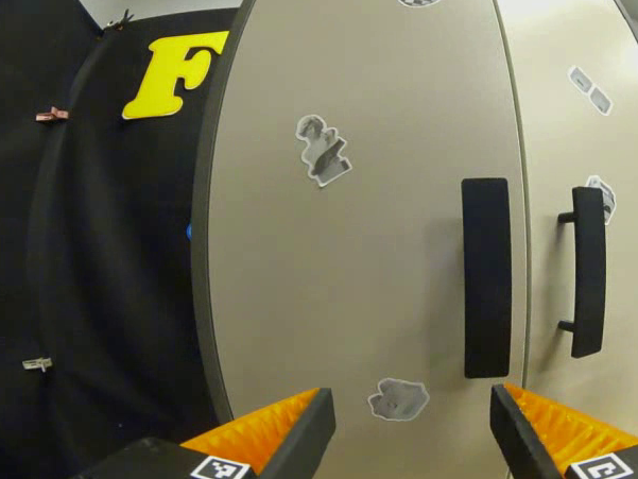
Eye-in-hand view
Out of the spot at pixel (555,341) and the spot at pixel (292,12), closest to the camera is the spot at pixel (555,341).
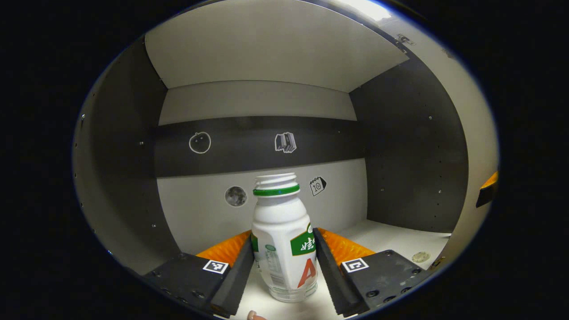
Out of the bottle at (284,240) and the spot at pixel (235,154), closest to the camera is the bottle at (284,240).
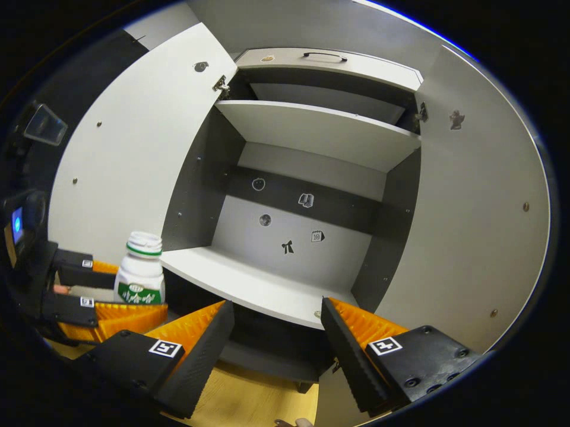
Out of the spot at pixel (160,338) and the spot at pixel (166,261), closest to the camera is the spot at pixel (160,338).
